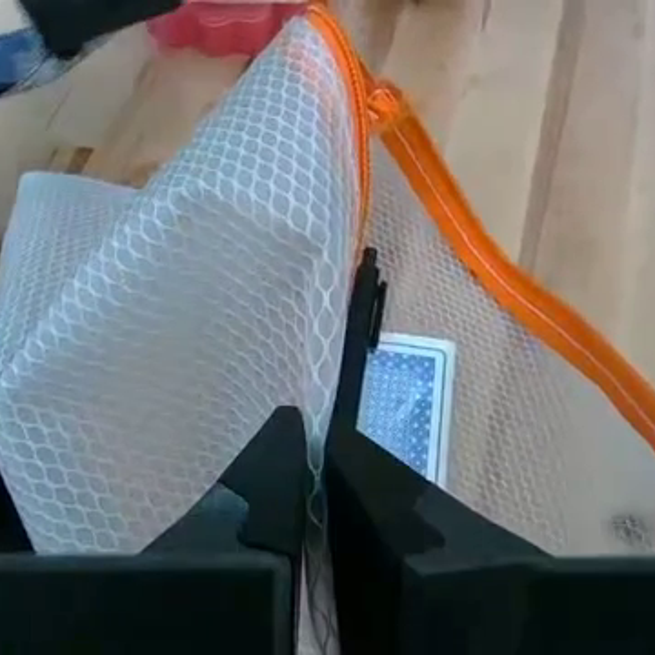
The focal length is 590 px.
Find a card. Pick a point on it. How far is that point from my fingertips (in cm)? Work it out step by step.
Where the fingertips would meet: pixel (308, 435), depth ~ 11.0 cm
Card: pixel (406, 404), depth ~ 24.0 cm
Ahead = object depth - fingertip depth = 24.0 - 11.0 = 13.0 cm
Right of the fingertips ~ 5.2 cm
Down from the fingertips ~ 1.0 cm
Distance = sqrt(ahead**2 + right**2 + down**2) = sqrt(13.0**2 + 5.2**2 + 1.0**2) = 14.0 cm
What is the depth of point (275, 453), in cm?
8.3
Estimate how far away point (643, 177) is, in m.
0.283
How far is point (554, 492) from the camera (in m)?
0.223
